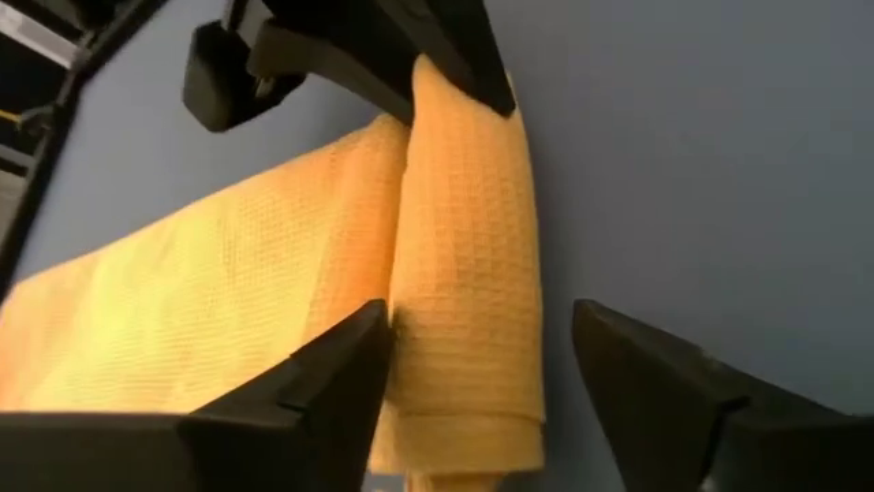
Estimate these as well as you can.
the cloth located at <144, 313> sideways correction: Left by 17.6 centimeters.
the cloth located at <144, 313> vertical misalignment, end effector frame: Down by 6.0 centimeters.
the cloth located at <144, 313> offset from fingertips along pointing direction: 12.1 centimeters.
